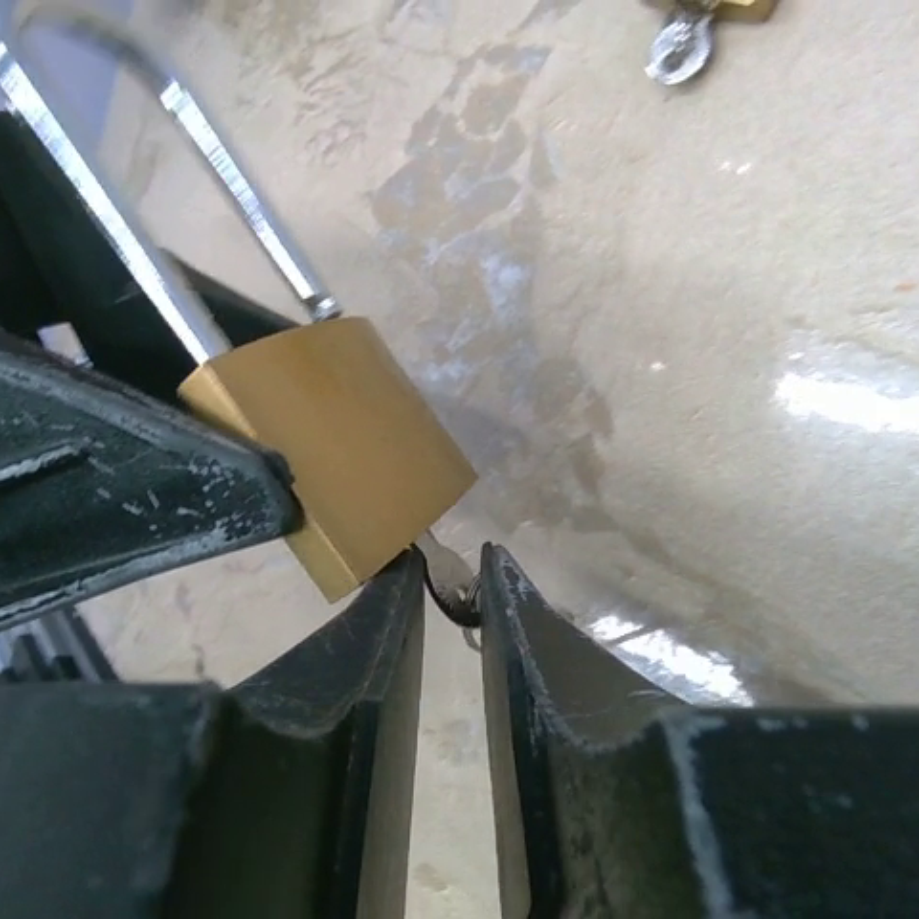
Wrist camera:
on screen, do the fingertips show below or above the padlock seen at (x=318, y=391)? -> below
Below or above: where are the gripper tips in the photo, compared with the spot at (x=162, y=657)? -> above
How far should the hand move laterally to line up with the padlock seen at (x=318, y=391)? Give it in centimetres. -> 2.2 centimetres to the left
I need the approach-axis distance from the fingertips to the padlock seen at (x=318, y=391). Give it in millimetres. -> approx. 13 millimetres
